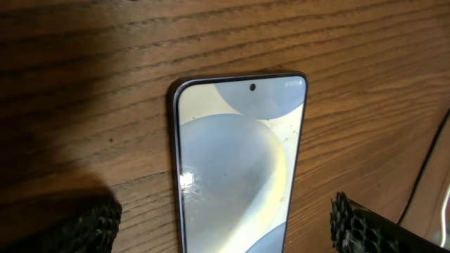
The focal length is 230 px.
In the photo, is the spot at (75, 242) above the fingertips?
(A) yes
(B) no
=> (B) no
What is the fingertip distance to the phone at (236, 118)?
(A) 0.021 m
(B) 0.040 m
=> (B) 0.040 m
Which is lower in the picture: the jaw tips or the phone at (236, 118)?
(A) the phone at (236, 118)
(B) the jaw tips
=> (B) the jaw tips
